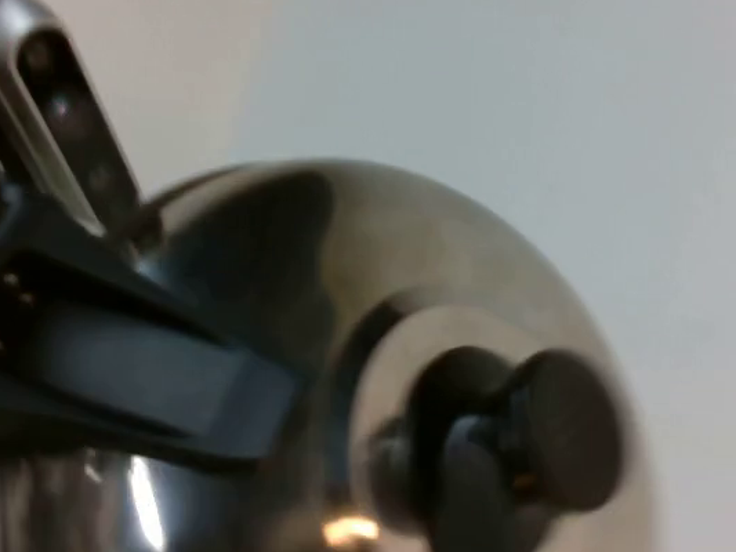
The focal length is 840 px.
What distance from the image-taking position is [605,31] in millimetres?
646

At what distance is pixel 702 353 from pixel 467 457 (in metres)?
0.509

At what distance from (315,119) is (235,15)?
193 mm

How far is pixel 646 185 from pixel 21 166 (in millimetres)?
475

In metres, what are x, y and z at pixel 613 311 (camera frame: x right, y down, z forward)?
(0.177, 0.025, 0.609)

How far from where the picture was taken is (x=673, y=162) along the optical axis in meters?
0.599

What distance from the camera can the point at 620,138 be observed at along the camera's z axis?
625 millimetres

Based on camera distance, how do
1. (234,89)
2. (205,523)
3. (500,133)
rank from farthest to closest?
(234,89), (500,133), (205,523)

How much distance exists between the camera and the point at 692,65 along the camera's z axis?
0.601m

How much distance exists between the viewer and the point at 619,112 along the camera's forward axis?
62.9cm

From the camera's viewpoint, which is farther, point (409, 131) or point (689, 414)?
point (409, 131)

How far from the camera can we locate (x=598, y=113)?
639mm

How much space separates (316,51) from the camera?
0.827 meters

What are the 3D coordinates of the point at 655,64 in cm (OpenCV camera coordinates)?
(20.9, -15.5, 61.9)

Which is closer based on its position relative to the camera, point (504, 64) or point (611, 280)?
point (611, 280)

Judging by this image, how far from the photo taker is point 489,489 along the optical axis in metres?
0.098

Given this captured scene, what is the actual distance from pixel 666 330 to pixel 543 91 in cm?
21.4
